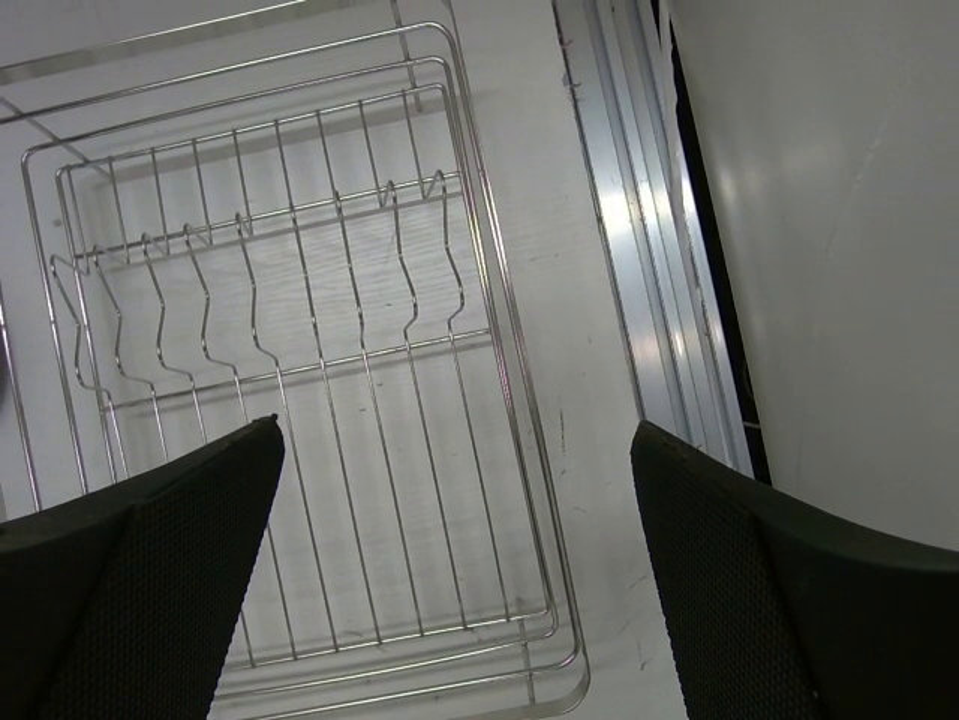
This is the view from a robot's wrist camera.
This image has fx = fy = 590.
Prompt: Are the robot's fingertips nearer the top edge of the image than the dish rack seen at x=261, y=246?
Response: No.

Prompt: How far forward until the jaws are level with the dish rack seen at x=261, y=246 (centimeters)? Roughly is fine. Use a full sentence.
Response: The dish rack seen at x=261, y=246 lies ahead of the gripper tips, along the gripper axis, by 25 cm.

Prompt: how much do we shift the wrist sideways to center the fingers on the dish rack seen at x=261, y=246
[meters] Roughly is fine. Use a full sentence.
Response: The horizontal offset in the image from the tool tip to the dish rack seen at x=261, y=246 is 0.15 m left.

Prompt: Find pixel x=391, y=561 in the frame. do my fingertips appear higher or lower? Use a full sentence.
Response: In the frame, the fingertips appear higher than pixel x=391, y=561.

